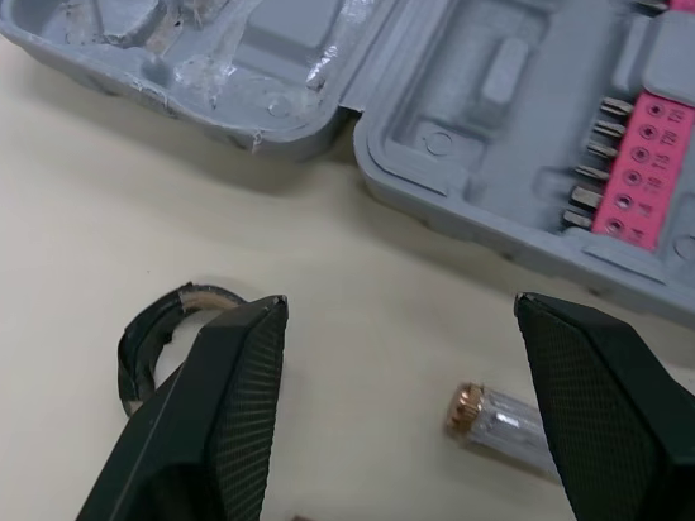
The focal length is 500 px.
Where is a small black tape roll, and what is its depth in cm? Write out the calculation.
Position in the image: (151, 337)
Opposite edges: (117, 381), (214, 286)
Size in pixels = sqrt((214 - 117)^2 + (381 - 286)^2) = 136 px
True size ≈ 3.6 cm
Depth = focal length * true size / size in pixels = 500 * 3.6 / 136 = 13.2 cm
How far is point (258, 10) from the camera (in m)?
0.161
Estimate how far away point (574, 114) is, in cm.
15.1
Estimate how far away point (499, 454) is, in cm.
12.7
